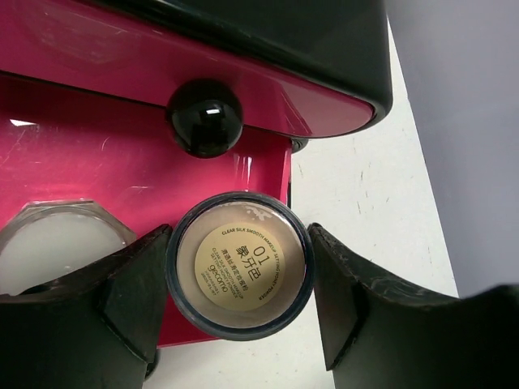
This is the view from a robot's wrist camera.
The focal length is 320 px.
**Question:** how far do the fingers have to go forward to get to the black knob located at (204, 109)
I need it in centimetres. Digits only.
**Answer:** 1.6

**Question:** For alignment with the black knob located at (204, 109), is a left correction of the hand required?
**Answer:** Yep.

